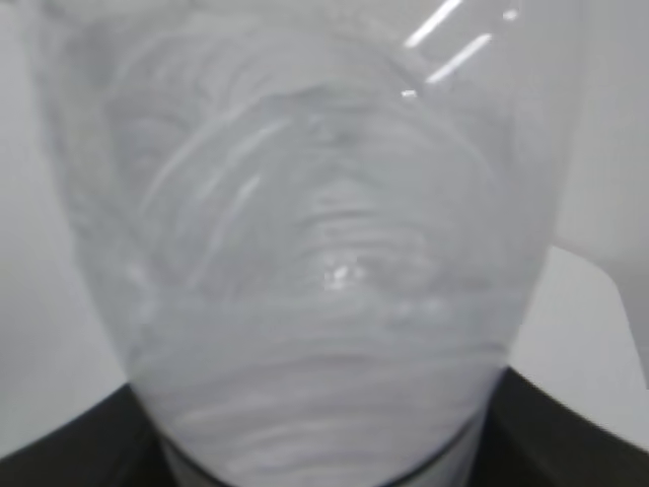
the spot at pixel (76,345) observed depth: 269 mm
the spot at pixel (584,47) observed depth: 377 mm
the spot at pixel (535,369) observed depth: 373 mm
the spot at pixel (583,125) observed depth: 422 mm
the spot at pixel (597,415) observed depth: 362 mm
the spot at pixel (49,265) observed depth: 298 mm
